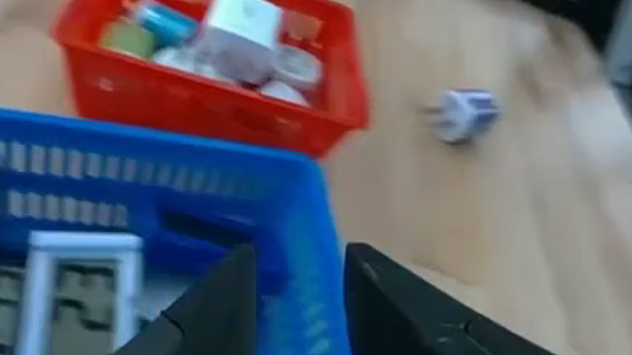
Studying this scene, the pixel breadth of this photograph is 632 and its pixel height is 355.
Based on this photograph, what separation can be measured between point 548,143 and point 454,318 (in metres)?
0.402

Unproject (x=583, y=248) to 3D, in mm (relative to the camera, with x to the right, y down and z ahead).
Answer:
(169, 45, 368)

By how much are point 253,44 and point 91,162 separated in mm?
116

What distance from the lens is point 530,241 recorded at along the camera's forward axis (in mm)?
351

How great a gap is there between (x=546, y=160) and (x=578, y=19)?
0.307m

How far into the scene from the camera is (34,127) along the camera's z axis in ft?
0.617

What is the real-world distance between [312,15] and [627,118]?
34.5 centimetres

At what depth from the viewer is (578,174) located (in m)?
0.429

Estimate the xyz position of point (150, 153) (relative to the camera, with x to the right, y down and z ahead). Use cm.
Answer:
(-6.5, -0.9, 20.9)

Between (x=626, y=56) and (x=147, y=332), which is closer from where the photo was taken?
(x=147, y=332)

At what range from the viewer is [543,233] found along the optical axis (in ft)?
1.186

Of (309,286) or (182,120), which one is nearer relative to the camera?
(309,286)

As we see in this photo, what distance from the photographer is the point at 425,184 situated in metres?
0.349

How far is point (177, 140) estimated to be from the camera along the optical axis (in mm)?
209

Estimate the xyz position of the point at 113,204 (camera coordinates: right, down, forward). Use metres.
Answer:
(-0.084, 0.011, 0.220)

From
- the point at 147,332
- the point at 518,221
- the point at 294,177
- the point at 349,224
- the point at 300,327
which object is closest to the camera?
the point at 147,332

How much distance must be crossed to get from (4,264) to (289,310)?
11.0 cm

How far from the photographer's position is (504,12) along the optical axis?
0.596 meters

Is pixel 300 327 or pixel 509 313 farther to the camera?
pixel 509 313

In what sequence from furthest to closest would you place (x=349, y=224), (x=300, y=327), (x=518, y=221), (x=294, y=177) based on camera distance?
(x=518, y=221) > (x=349, y=224) > (x=294, y=177) > (x=300, y=327)

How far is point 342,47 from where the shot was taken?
1.037 ft

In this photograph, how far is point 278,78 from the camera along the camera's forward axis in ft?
1.006

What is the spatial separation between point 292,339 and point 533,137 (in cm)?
30.4
